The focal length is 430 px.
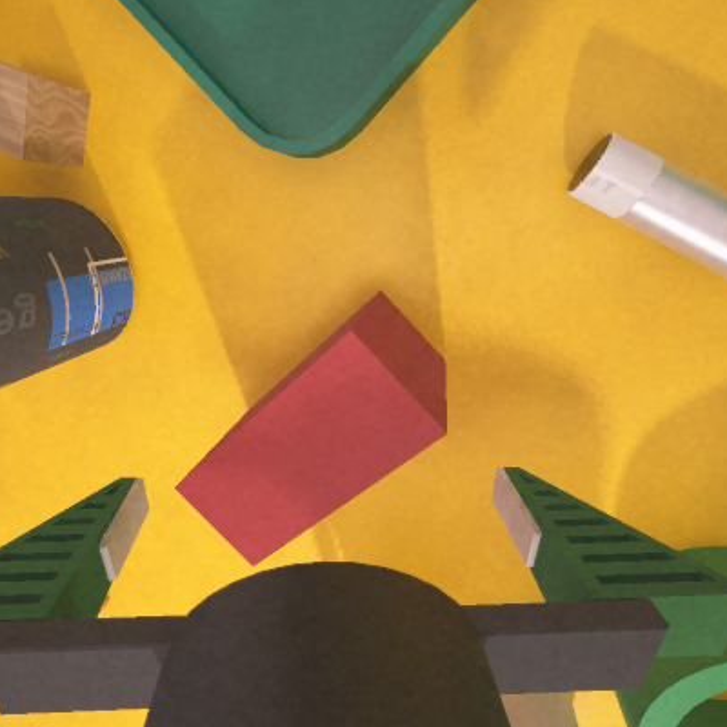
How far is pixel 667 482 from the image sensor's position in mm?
191

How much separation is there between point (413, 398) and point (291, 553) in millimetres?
157

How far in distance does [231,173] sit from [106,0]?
8.2cm

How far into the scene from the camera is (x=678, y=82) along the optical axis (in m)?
0.145

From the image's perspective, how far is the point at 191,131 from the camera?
17.3 centimetres

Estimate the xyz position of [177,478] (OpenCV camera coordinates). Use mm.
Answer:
(-105, 64, 237)

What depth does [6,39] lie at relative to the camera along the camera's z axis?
17.2 cm

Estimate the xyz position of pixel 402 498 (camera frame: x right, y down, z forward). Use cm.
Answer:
(1.8, 6.5, 21.6)

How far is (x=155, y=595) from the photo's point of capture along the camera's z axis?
0.272m

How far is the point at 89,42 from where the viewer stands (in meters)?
0.167

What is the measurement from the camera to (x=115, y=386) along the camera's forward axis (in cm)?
22.3

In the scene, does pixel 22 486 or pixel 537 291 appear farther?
pixel 22 486

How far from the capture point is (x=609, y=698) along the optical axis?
0.235 metres

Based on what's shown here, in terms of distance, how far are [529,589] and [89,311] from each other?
0.239 meters

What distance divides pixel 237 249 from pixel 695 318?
0.181m
